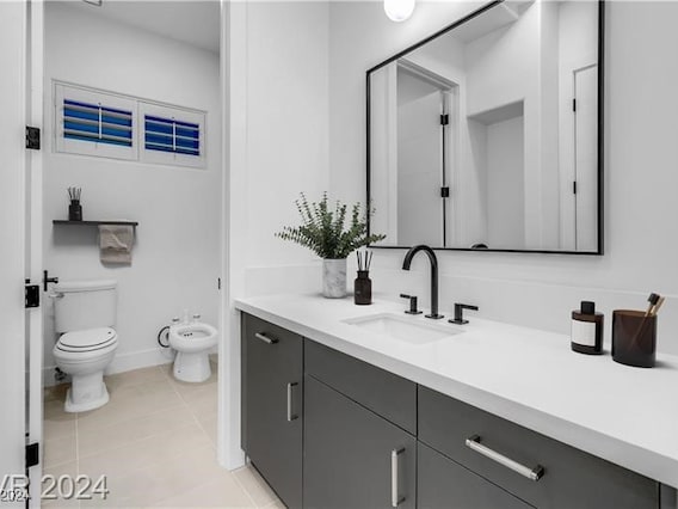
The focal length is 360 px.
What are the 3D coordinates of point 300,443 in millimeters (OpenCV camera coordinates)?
(-140, 687, 1304)

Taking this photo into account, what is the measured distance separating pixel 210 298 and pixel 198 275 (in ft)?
0.78

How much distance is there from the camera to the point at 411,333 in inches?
54.8

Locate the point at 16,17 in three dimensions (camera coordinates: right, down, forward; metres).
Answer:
(-1.18, -0.87, 1.34)

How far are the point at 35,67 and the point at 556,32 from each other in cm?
193

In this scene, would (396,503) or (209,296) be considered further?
(209,296)

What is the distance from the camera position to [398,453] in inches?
34.9

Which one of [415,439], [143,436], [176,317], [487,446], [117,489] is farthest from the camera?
[176,317]

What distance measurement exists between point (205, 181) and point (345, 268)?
212 centimetres

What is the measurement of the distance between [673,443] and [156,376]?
3.17 m

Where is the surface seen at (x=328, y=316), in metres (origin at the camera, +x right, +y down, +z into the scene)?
(-0.04, 0.23, 1.37)

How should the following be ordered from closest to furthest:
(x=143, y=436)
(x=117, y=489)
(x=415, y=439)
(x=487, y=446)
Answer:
(x=487, y=446) → (x=415, y=439) → (x=117, y=489) → (x=143, y=436)

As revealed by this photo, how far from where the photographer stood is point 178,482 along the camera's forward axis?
1677 millimetres

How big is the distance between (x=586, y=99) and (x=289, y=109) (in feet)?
4.59

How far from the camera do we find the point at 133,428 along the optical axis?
7.06ft

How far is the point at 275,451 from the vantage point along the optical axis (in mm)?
1476

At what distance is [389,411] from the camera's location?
923mm

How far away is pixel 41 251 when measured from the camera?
150 cm

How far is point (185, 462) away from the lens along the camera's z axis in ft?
5.98

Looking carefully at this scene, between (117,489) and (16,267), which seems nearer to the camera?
(16,267)

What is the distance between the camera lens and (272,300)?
1.72 meters

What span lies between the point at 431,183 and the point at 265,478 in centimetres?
148

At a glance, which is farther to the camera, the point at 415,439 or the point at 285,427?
the point at 285,427
